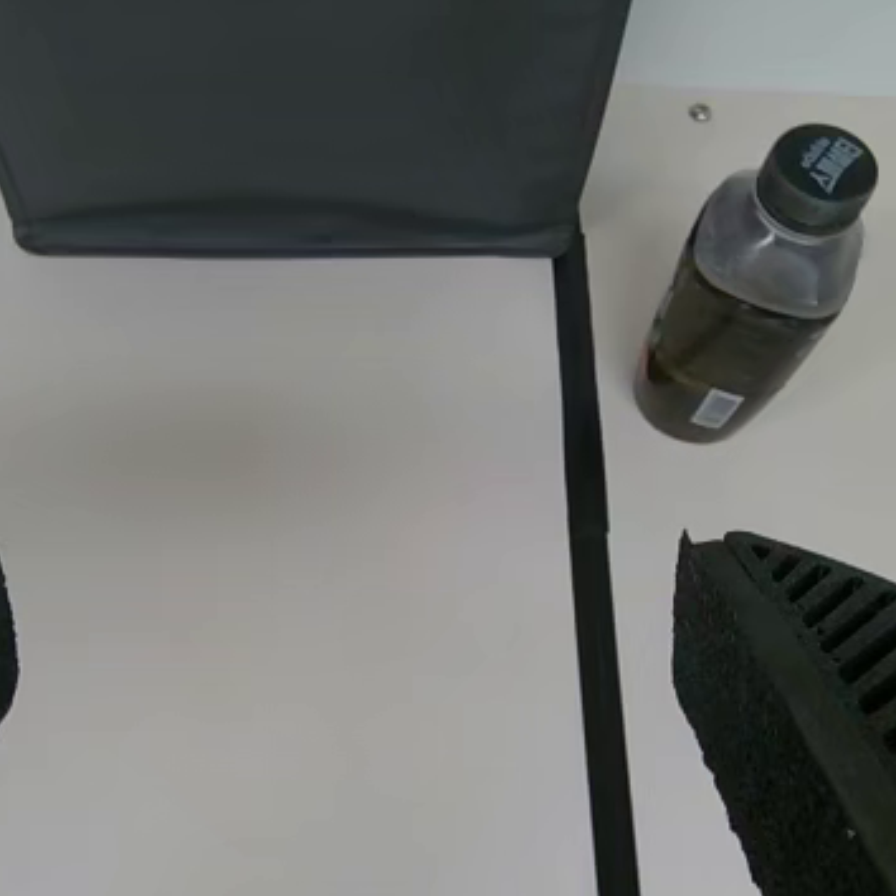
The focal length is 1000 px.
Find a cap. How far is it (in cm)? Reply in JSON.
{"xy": [821, 173], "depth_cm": 35.5}
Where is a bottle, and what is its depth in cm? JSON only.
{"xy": [763, 279], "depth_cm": 38.1}
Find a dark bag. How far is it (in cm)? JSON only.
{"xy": [191, 72], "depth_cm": 41.6}
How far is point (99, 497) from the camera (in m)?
0.467
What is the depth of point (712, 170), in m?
0.570
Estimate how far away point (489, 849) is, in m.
0.408
